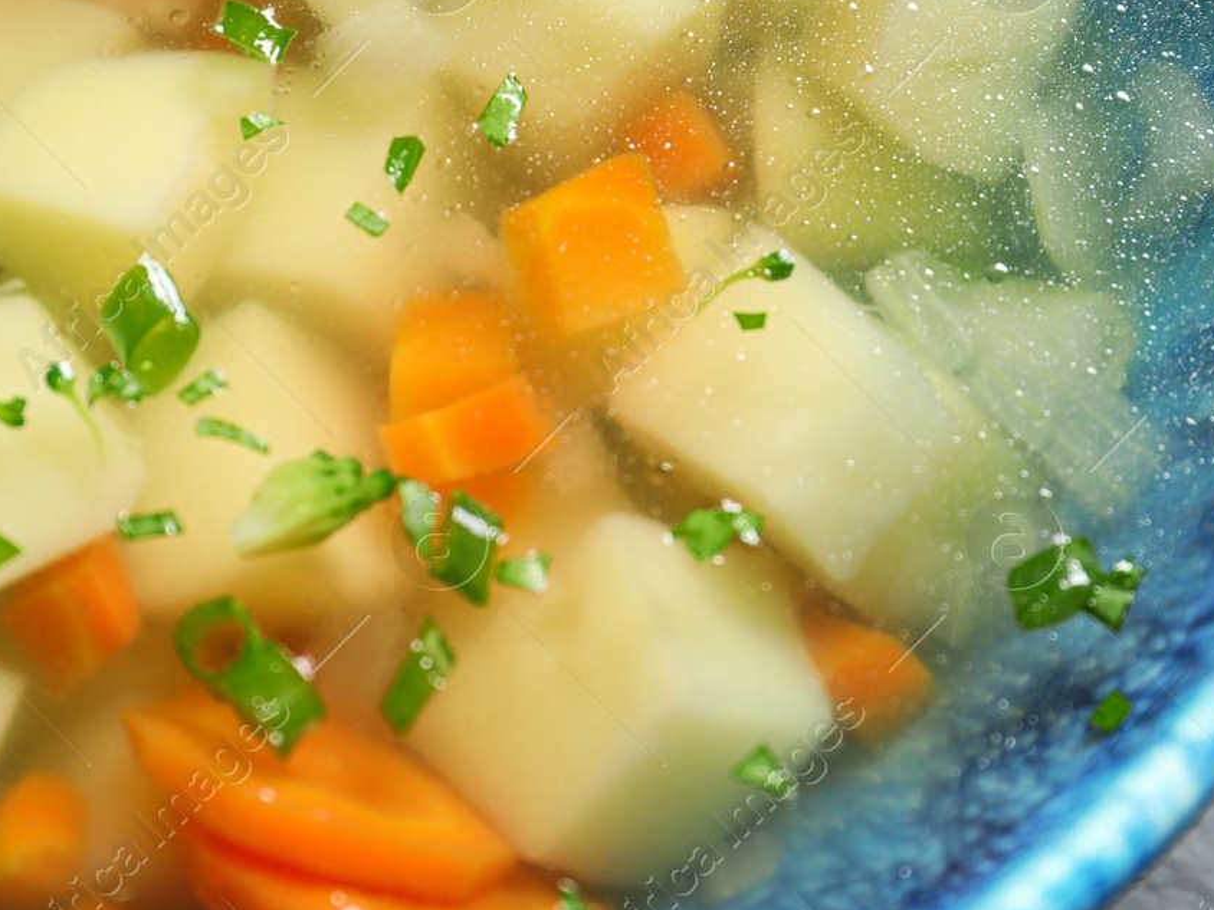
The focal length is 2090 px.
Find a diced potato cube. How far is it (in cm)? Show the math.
Location: (620, 700)
Opposite edges: (455, 784), (791, 618)
Size in the image = sqrt((791 - 455)**2 + (784 - 618)**2) = 375 px
Physical size ~ 2.2 cm
Distance from the camera = focal length * physical size / size in the image = 2090 * 2.2 / 375 = 12.3 cm
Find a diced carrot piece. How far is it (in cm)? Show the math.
Location: (328, 807)
Opposite edges: (130, 738), (508, 867)
Size in the image = sqrt((508 - 130)**2 + (867 - 738)**2) = 399 px
Physical size ~ 2.3 cm
Distance from the camera = focal length * physical size / size in the image = 2090 * 2.3 / 399 = 12.0 cm
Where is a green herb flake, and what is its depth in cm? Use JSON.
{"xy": [308, 503], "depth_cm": 12.4}
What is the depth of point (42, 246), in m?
0.131
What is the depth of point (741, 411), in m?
0.131
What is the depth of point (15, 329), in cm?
12.8
